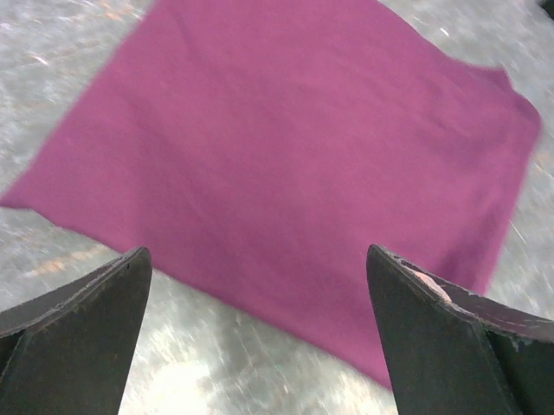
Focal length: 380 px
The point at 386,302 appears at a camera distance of 127 millimetres.
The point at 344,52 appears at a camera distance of 336 millimetres.
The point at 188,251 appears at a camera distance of 253 millimetres.
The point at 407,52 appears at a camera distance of 341 millimetres.
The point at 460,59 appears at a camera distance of 446 millimetres.
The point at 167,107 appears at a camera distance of 295 millimetres.
